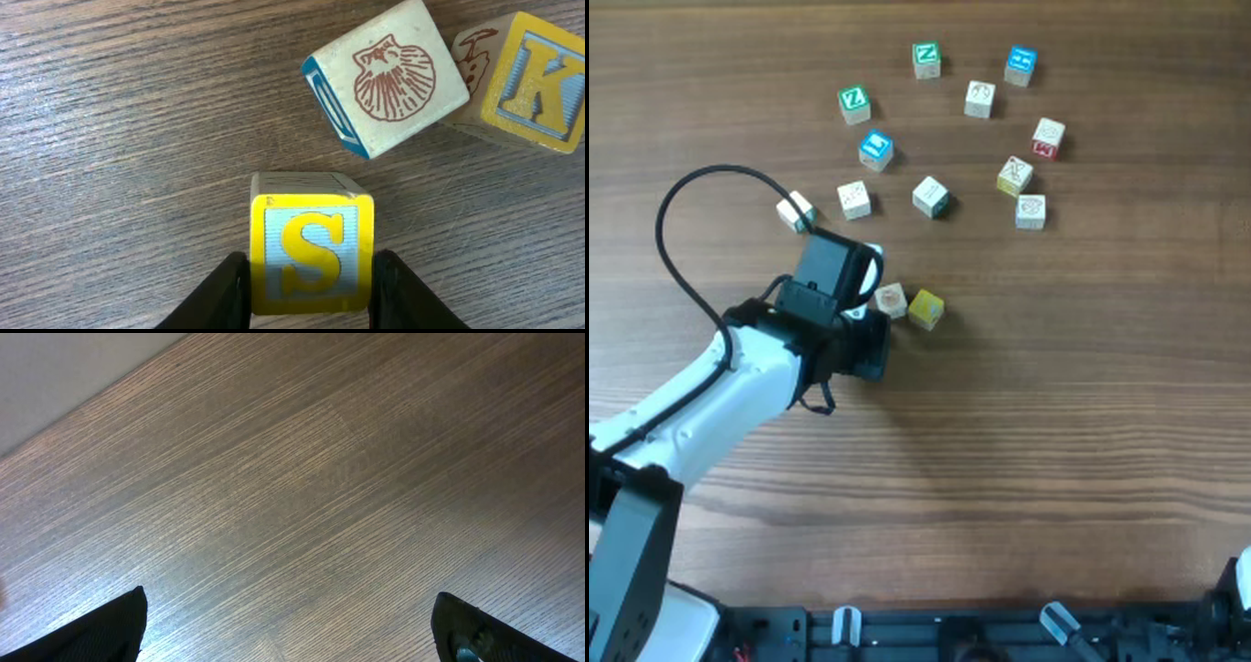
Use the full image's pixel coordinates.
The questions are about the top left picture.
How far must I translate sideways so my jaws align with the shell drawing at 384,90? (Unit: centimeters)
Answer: right by 1.8 centimeters
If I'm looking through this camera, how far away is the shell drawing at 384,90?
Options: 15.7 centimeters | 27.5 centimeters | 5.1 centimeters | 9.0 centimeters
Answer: 9.0 centimeters
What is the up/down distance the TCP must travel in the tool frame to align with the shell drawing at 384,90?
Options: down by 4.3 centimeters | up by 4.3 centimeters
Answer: up by 4.3 centimeters
